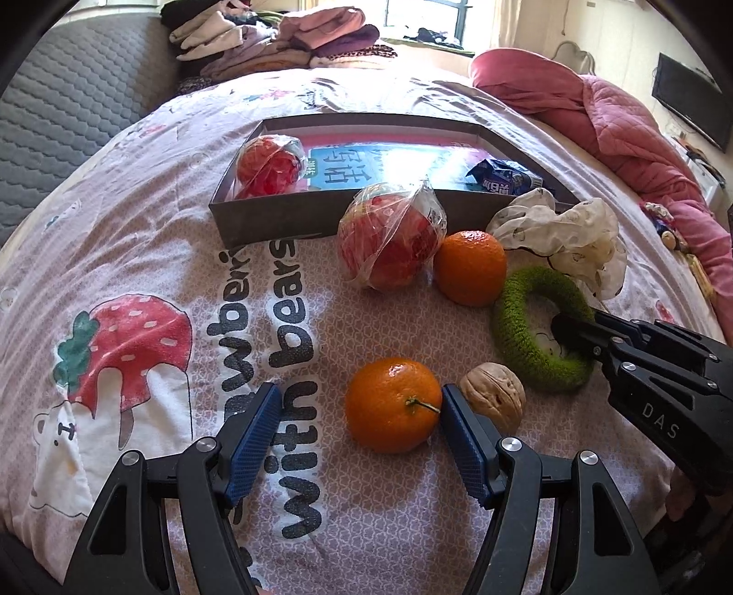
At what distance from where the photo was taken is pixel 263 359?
12.3cm

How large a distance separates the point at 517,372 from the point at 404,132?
333 millimetres

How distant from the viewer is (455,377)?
0.408 ft

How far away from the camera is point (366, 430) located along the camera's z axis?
0.097 metres

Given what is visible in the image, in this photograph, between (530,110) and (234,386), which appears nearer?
(234,386)

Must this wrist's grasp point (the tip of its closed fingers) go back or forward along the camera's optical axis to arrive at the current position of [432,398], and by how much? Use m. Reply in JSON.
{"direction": "back", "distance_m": 0.029}

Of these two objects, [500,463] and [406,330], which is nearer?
[500,463]

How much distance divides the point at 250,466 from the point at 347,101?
559 millimetres

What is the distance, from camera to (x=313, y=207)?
16.0 cm

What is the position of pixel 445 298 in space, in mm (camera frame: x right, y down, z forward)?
(44, -8, 145)

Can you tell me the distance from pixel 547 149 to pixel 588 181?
0.121 meters

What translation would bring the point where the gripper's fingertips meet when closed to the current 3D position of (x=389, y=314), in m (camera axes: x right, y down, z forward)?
(0.014, -0.035, 0.009)

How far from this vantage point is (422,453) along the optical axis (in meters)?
0.105

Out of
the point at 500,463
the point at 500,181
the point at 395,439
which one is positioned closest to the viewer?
the point at 500,463

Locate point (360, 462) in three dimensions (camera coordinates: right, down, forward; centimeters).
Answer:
(-0.1, 5.9, 10.2)

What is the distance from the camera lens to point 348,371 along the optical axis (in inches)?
4.88

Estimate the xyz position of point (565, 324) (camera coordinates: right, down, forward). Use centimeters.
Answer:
(11.4, 0.6, 13.0)

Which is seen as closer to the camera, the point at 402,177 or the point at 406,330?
the point at 406,330

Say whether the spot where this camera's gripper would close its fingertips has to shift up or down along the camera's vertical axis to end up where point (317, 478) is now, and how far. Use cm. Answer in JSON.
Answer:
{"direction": "down", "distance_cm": 3.0}

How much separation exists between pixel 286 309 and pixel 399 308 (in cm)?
5.6

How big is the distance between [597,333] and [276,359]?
0.163 metres

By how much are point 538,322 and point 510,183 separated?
5.23 inches

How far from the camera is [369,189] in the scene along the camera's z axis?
12.5 cm

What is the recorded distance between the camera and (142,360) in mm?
113

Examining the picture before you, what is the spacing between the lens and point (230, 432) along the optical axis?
7.9cm

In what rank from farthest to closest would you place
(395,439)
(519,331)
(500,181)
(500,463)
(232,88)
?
(232,88), (500,181), (519,331), (395,439), (500,463)

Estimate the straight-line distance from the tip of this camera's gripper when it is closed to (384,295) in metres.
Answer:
0.048
